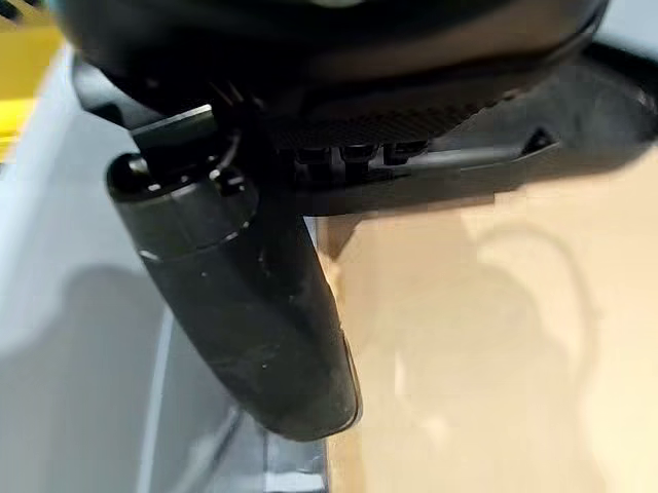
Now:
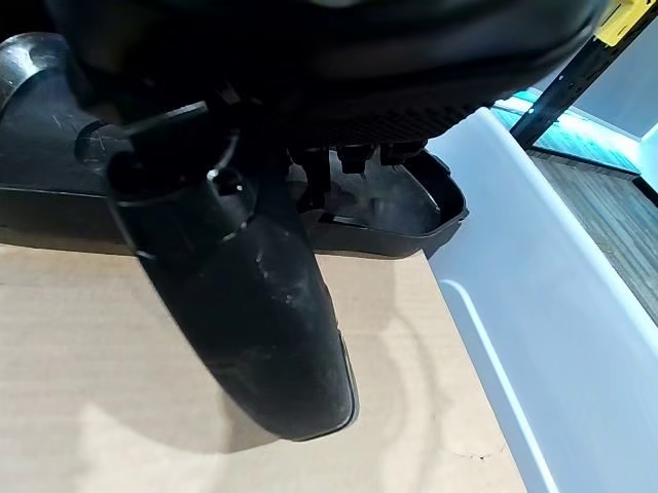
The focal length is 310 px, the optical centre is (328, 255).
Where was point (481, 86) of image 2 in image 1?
on the gripper
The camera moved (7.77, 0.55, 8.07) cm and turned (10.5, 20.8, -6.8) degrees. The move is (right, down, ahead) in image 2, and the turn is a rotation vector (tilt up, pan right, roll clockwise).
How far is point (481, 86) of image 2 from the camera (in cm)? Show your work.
Same point in image 1: it moves with the camera, so can't triangulate
Depth ≈ 5.0 cm
